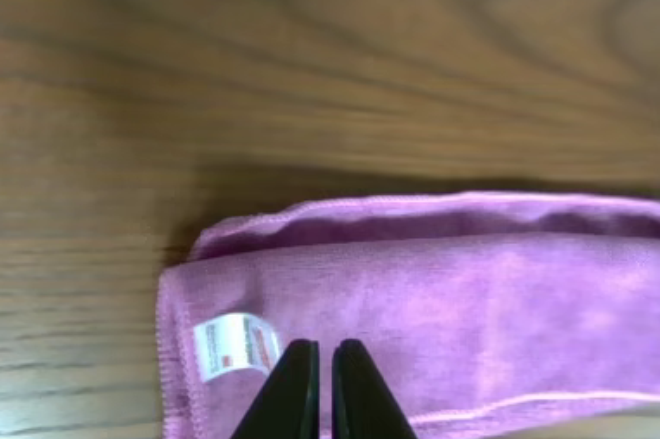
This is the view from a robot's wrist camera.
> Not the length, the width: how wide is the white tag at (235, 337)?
0.8 inches.
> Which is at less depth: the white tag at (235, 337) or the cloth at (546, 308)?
The white tag.
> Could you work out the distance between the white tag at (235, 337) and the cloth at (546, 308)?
5.8 inches.
